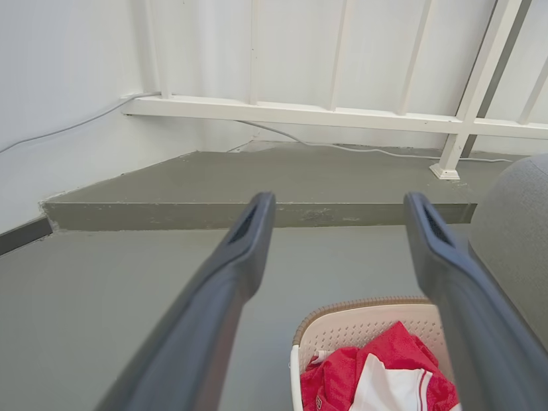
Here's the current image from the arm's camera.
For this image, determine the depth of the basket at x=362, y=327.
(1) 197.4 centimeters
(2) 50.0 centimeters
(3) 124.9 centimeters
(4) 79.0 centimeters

(2) 50.0 centimeters

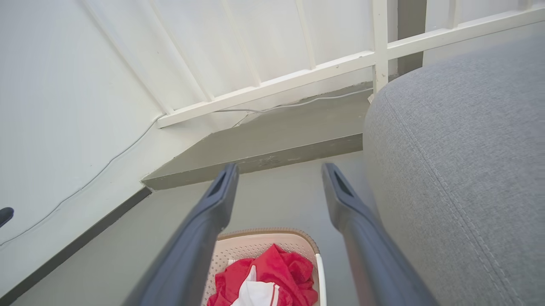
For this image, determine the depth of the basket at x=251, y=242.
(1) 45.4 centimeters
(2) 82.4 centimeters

(1) 45.4 centimeters

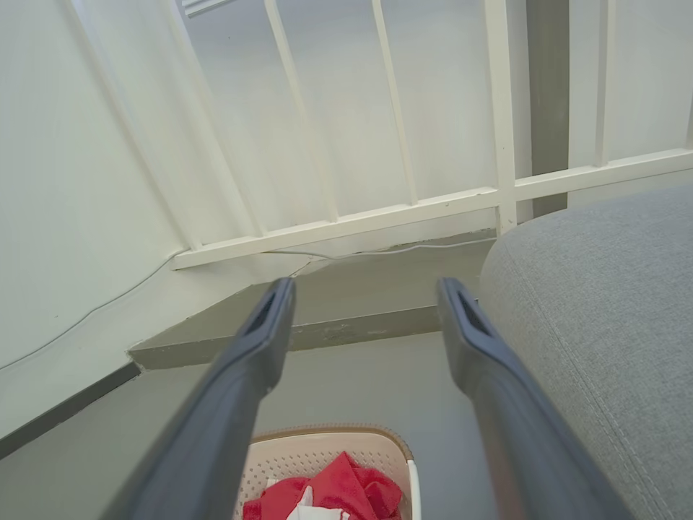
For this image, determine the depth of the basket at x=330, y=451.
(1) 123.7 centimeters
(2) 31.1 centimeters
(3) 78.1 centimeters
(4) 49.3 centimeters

(4) 49.3 centimeters

